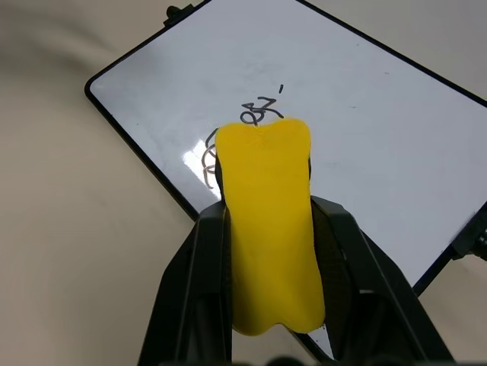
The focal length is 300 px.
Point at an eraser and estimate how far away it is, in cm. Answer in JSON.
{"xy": [268, 229], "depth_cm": 8.5}
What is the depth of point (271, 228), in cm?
8.5
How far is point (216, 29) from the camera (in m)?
0.244
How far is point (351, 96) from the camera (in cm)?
20.2
